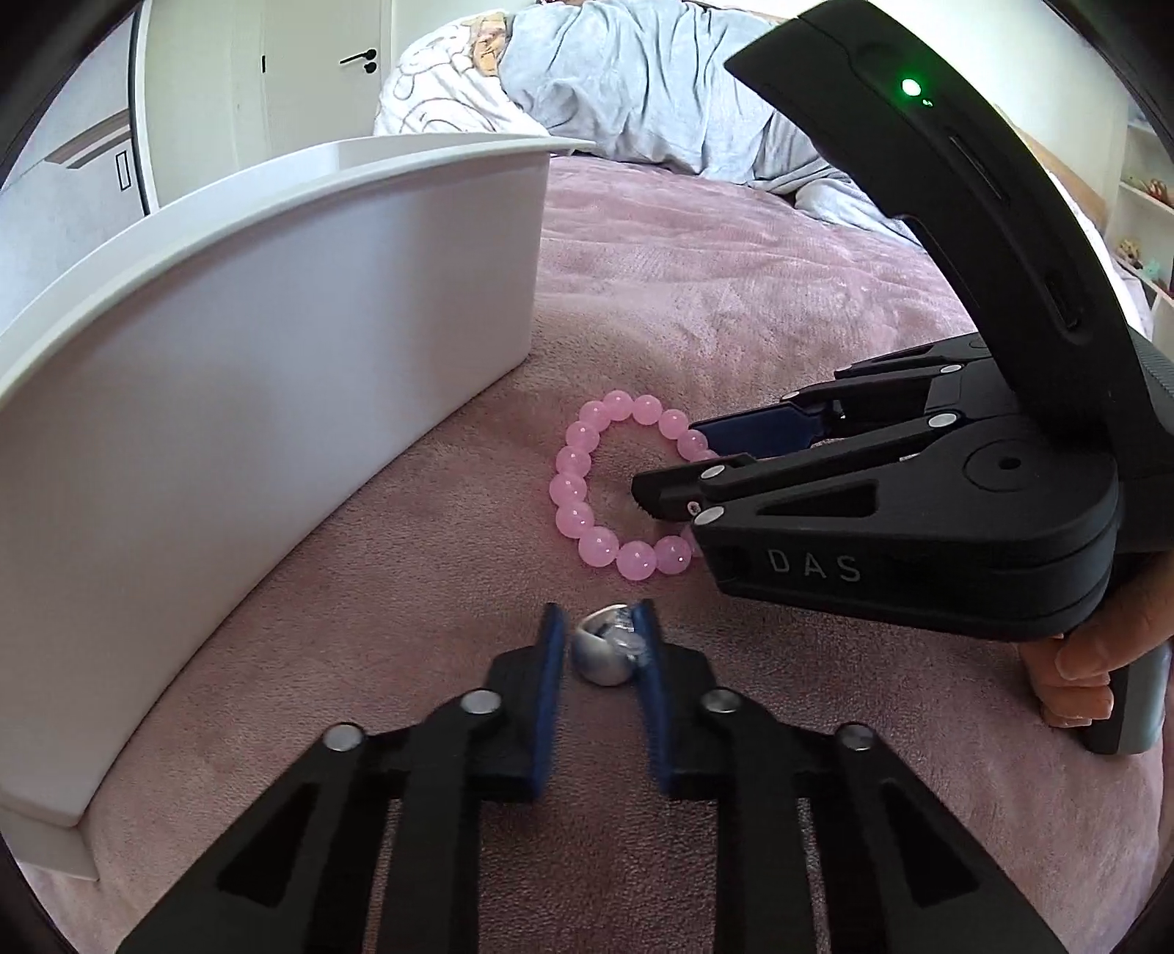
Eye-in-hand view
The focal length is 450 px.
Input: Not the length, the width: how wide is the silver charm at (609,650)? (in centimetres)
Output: 1.7cm
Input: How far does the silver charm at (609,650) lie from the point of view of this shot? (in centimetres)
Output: 9.8cm
